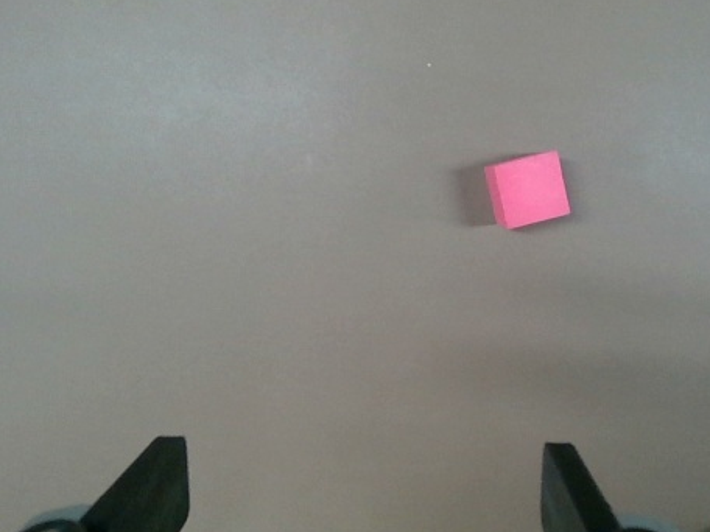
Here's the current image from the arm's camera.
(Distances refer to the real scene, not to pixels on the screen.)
Q: Determine the distance from the point at 597,63 to the point at 105,273. Tell me briefly.
A: Around 53.8 cm.
Q: Guess how far the point at 597,63 is from the lens. Tell me briefly.
A: I'd estimate 56.7 cm.
Q: Guess how far the point at 145,143 is from the lens. Tell me briefly.
A: About 61.5 cm.
